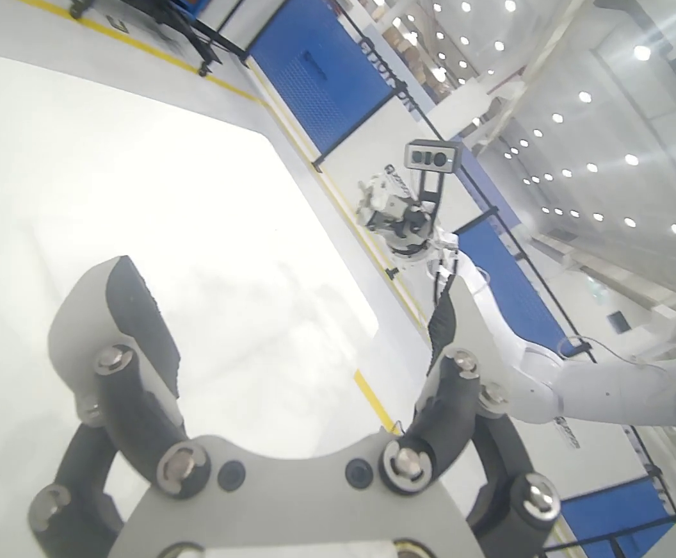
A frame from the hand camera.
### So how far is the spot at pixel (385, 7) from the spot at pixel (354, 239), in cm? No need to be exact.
505 cm

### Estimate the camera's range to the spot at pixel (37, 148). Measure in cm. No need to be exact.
27 cm

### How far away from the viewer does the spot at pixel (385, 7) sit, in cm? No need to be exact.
530 cm

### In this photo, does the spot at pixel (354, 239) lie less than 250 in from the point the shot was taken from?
yes

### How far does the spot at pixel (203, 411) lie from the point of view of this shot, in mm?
300 mm

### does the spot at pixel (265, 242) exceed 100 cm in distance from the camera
no

